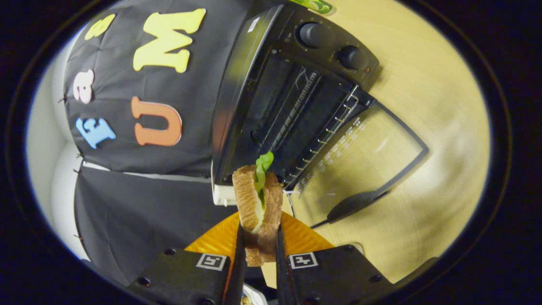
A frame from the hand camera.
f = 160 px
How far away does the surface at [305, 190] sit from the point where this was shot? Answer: 32.4 centimetres
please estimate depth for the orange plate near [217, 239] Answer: 8.3 centimetres
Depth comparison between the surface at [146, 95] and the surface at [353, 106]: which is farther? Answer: the surface at [146, 95]
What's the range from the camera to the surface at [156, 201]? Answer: 66.0 centimetres
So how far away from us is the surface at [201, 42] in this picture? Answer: 40.4 centimetres
